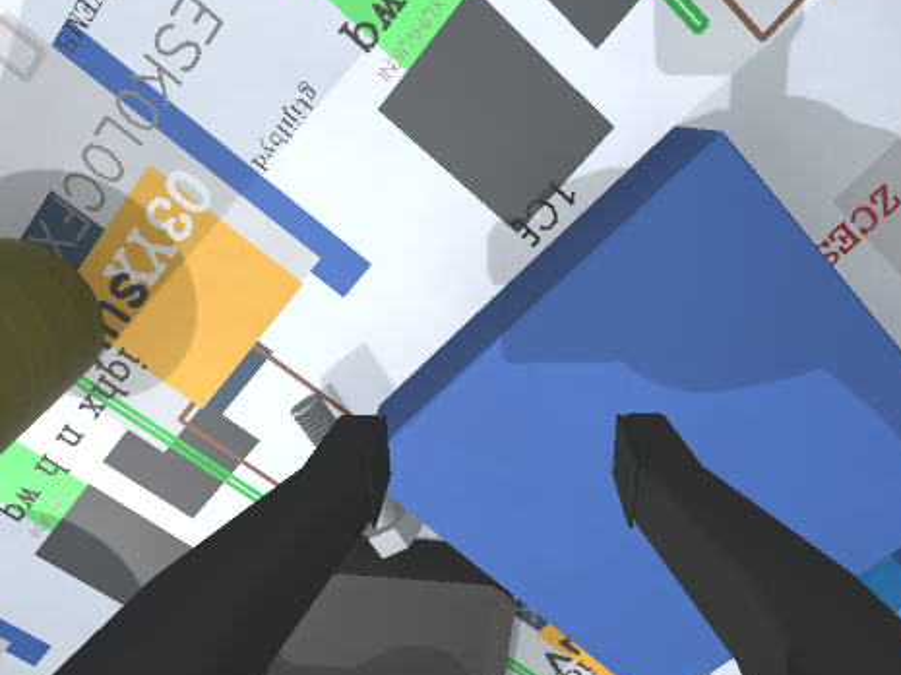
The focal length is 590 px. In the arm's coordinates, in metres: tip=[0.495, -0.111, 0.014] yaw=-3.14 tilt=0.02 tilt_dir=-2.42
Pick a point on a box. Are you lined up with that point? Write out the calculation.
Box: at (700, 350)
Going straight down, the gripper lands at: (496, 291)
Error right in the picture ~ 0.056 m
Error up in the picture ~ -0.005 m
Picture right, in the arm's axes = (cos(yaw), sin(yaw)) = (cos(-3.14), sin(-3.14)) = (-1.000, -0.002)
Picture up, in the arm's axes = (-sin(yaw), cos(yaw)) = (0.002, -1.000)
Move = error right * picture right + error up * picture up = 0.056 * (-1.000, -0.002) + (-0.005) * (0.002, -1.000) = (-0.056, 0.005) m
Target = tip + move = (0.495, -0.111) + (-0.056, 0.005) = (0.439, -0.106) m
Distance to move = sqrt((-0.056)**2 + 0.005**2) = 0.056 m
Lined up (within 0.02 m)? 0.056 >= 0.02, so no
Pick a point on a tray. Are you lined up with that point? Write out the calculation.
Tray: at (402, 625)
Going straight down, the gripper lands at: (496, 291)
Error right in the picture ~ -0.040 m
Error up in the picture ~ -0.145 m
Picture right, in the arm's axes = (cos(yaw), sin(yaw)) = (cos(-3.14), sin(-3.14)) = (-1.000, -0.002)
Picture up, in the arm's axes = (-sin(yaw), cos(yaw)) = (0.002, -1.000)
Move = error right * picture right + error up * picture up = -0.040 * (-1.000, -0.002) + (-0.145) * (0.002, -1.000) = (0.040, 0.145) m
Target = tip + move = (0.495, -0.111) + (0.040, 0.145) = (0.535, 0.034) m
Distance to move = sqrt(0.040**2 + 0.145**2) = 0.150 m
Lined up (within 0.02 m)? 0.150 >= 0.02, so no
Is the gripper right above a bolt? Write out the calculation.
Bolt: at (392, 516)
Going straight down, the gripper lands at: (496, 291)
Error right in the picture ~ -0.038 m
Error up in the picture ~ -0.082 m
Picture right, in the arm's axes = (cos(yaw), sin(yaw)) = (cos(-3.14), sin(-3.14)) = (-1.000, -0.002)
Picture up, in the arm's axes = (-sin(yaw), cos(yaw)) = (0.002, -1.000)
Move = error right * picture right + error up * picture up = -0.038 * (-1.000, -0.002) + (-0.082) * (0.002, -1.000) = (0.038, 0.082) m
Target = tip + move = (0.495, -0.111) + (0.038, 0.082) = (0.533, -0.029) m
Distance to move = sqrt(0.038**2 + 0.082**2) = 0.090 m
Lined up (within 0.02 m)? 0.090 >= 0.02, so no
